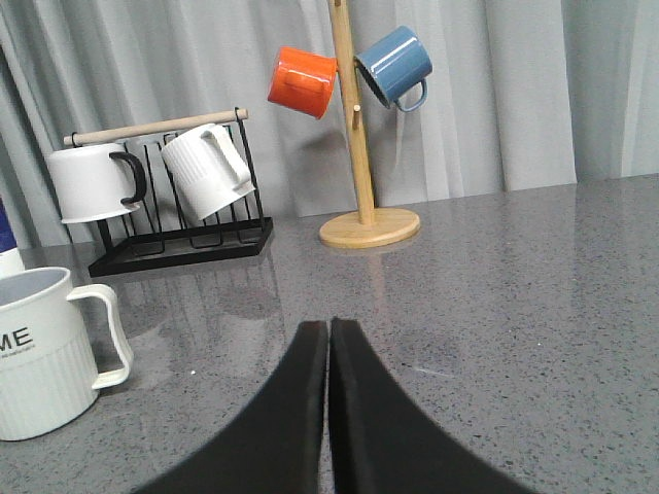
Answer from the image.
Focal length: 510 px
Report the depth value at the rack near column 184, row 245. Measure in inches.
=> 28.2 in
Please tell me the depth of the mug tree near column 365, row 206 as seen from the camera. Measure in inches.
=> 26.1 in
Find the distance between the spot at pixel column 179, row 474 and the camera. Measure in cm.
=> 5.9 cm
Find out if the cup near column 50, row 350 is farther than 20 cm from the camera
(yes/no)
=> yes
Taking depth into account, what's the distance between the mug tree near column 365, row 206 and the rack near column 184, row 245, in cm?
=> 26.2 cm
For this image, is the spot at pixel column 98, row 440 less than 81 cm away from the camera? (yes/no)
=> yes
